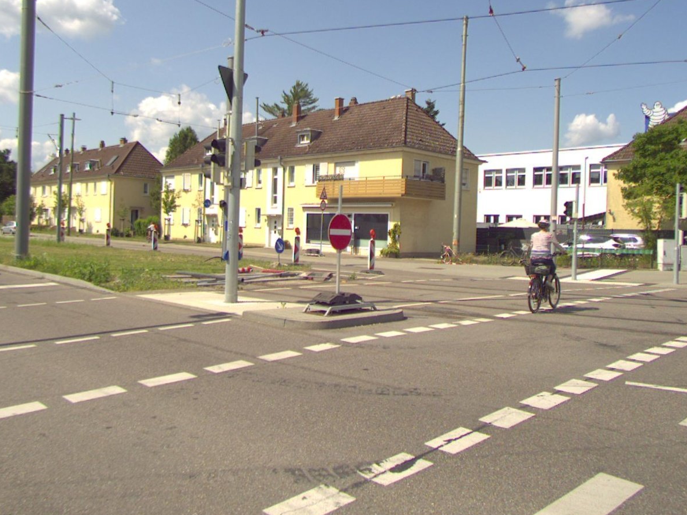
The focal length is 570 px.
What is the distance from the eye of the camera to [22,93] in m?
17.6

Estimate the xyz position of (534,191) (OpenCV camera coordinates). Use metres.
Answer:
(20.95, -7.07, 65.25)

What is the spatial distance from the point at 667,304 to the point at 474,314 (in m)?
5.39

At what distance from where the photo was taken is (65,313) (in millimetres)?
9488

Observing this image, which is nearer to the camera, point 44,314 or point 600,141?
point 44,314

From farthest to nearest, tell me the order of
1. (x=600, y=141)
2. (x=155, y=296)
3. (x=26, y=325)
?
(x=600, y=141) > (x=155, y=296) > (x=26, y=325)

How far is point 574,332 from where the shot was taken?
29.8 feet

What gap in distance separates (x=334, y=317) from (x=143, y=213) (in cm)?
5723

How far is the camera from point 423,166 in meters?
35.3

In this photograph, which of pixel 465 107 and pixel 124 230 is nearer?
pixel 465 107

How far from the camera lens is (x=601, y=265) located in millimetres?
27476

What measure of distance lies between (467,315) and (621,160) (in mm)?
32214

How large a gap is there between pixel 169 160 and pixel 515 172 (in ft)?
128

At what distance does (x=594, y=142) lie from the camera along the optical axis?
6105 centimetres

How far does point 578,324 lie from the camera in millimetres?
9965

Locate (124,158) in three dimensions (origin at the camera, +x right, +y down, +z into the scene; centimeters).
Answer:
(-2389, -1036, 6030)

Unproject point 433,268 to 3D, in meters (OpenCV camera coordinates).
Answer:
(3.83, 0.43, 25.20)

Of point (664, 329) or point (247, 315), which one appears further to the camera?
point (664, 329)

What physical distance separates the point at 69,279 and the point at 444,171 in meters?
25.5

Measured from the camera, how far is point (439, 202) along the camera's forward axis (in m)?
36.7

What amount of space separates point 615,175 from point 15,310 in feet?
122

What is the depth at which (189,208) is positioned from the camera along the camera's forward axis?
48.7m

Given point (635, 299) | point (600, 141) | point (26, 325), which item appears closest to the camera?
point (26, 325)
